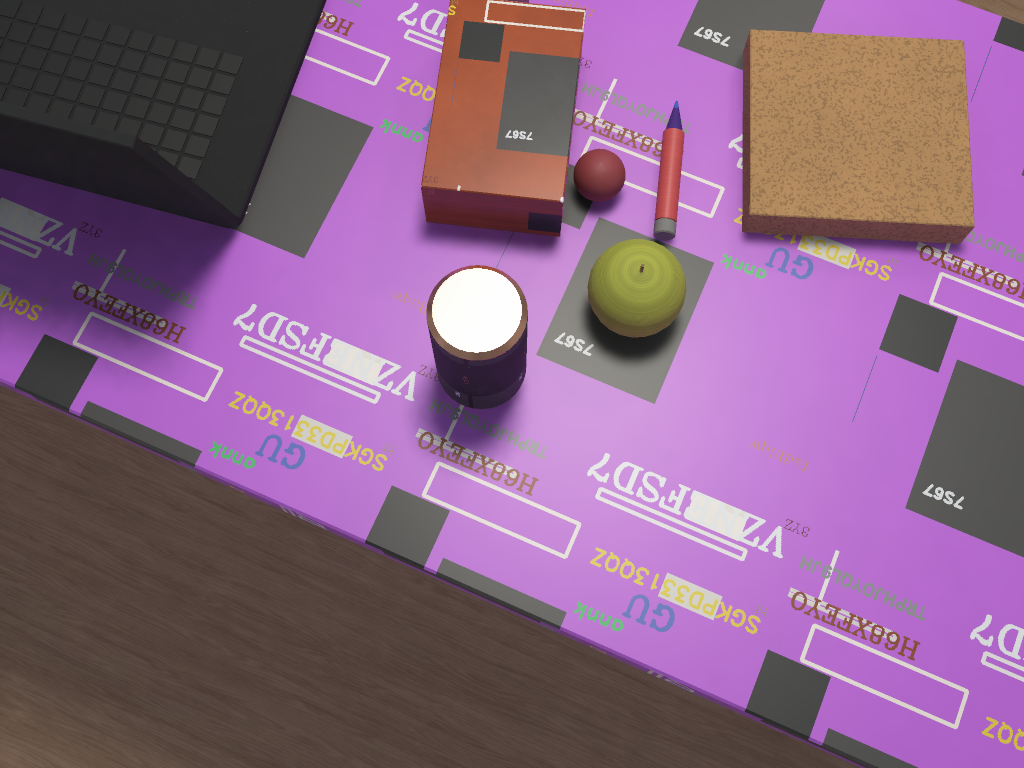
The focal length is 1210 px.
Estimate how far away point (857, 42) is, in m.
0.94
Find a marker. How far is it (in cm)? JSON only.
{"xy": [669, 178], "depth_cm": 92.8}
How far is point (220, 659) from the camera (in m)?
1.76
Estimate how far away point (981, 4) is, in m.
2.09
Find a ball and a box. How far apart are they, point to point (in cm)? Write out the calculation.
Ball: pixel (599, 175), depth ~ 90.6 cm
Box: pixel (856, 137), depth ~ 92.0 cm
Gap across the image ~ 19.9 cm
Depth gap = 92.0 - 90.6 = 1.4 cm
Total distance = sqrt(gap across the image**2 + depth gap**2) = sqrt(19.9**2 + 1.4**2) = 19.9 cm
